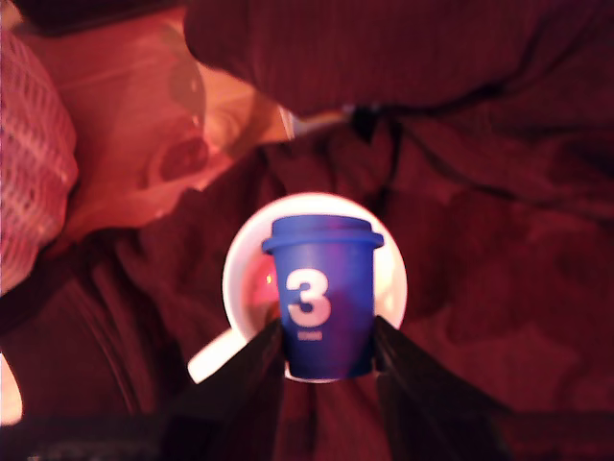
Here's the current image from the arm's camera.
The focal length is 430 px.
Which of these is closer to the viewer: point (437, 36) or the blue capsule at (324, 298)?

The blue capsule at (324, 298).

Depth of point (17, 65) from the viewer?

22.5 centimeters.

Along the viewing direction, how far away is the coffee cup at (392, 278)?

19.8 centimeters.

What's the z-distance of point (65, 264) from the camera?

26.1 centimeters.

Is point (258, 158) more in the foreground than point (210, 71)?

Yes.

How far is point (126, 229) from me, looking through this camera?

27.5 centimeters.

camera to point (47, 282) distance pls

26.3 centimeters.

